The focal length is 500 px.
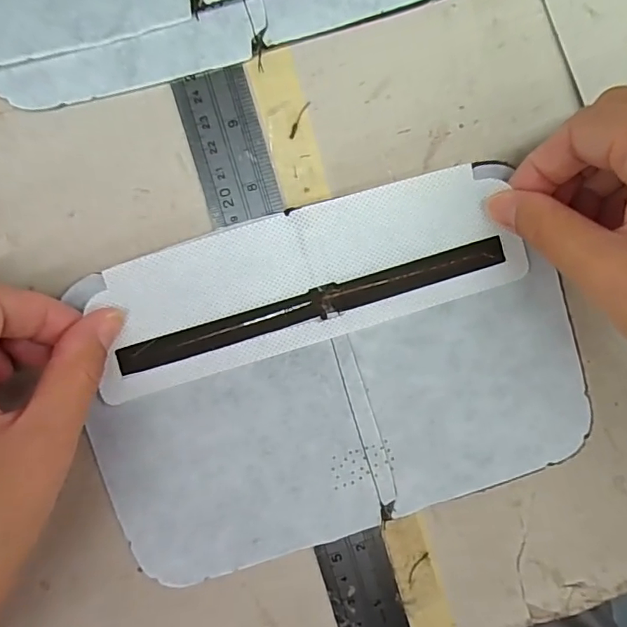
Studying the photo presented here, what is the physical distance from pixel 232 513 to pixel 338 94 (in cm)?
17.5

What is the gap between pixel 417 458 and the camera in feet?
0.688

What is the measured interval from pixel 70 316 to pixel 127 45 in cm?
10.5

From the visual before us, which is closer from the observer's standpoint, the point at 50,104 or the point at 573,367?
the point at 50,104

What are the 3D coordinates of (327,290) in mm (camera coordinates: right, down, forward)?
(6, -10, 204)

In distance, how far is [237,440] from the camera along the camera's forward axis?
0.206m

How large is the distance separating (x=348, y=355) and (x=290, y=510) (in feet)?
0.223

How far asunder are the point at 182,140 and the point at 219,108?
19mm

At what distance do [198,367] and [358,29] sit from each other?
149 millimetres

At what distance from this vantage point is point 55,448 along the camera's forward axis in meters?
0.163

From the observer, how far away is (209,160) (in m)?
0.199

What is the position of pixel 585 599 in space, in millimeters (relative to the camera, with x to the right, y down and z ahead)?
(116, 122, 215)

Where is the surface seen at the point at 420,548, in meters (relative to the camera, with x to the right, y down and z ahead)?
(0.045, 0.100, 0.213)

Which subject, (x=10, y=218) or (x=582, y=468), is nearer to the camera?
(x=10, y=218)

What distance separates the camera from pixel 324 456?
20.7cm

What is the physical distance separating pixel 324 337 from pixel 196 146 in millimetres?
91

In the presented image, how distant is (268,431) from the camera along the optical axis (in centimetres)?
20.6

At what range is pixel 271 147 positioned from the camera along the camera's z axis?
20.1cm

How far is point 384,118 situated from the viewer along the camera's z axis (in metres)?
0.203

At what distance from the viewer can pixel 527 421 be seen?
0.213m
